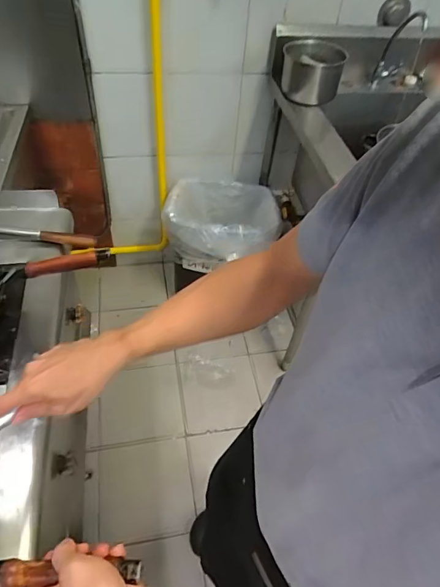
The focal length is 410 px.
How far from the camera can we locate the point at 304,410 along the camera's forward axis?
0.41 metres

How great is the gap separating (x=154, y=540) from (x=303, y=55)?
1594mm

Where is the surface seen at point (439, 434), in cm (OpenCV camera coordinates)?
(13.0, 8.4, 24.3)

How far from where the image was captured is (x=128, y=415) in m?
1.43

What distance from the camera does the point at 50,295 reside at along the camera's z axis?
89.2cm

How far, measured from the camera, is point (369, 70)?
1494mm

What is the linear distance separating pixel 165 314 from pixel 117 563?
0.26 m

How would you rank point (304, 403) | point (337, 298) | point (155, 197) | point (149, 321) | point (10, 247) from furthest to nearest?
point (155, 197), point (10, 247), point (149, 321), point (304, 403), point (337, 298)

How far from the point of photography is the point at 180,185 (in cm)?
157.1

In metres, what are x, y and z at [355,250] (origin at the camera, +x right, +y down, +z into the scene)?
(0.108, -0.034, 0.327)

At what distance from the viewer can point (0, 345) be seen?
0.76 m

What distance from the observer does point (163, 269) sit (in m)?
1.98

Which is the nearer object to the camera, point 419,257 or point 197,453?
point 419,257

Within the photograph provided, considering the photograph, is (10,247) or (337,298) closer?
(337,298)

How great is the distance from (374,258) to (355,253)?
27 millimetres

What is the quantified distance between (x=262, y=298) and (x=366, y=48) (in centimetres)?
132.8

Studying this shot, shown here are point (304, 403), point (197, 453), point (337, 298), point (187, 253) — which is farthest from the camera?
point (187, 253)

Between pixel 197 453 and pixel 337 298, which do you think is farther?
pixel 197 453

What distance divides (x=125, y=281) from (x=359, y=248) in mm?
1671

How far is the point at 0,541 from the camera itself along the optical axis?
120.9cm

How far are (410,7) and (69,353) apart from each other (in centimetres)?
152.7

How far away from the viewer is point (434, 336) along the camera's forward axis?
24.7 cm

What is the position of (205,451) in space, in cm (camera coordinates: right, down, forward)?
(-5.0, 54.8, 142.2)
